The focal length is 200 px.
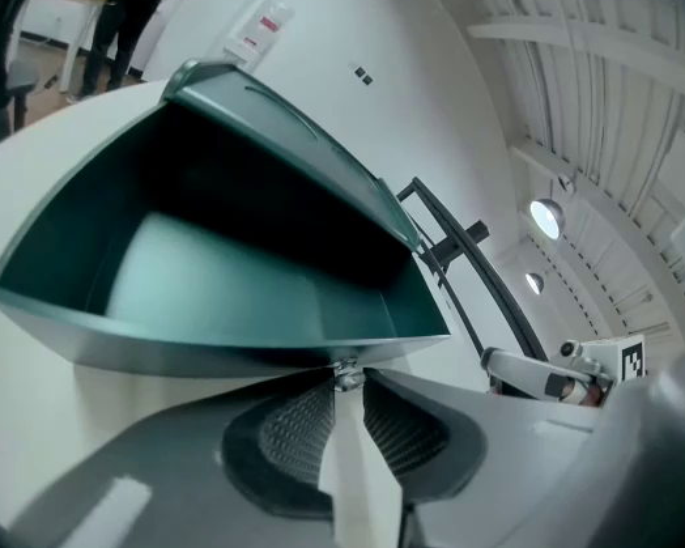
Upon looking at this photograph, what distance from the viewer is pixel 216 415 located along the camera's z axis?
0.175 feet

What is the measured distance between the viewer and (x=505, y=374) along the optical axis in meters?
0.14

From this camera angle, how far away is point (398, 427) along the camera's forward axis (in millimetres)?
74

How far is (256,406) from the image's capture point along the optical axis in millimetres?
63

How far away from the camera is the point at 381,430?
0.09 meters

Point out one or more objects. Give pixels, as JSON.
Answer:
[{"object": "small shiny metal catch", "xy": [348, 370]}]

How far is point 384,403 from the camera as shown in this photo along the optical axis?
0.08 meters
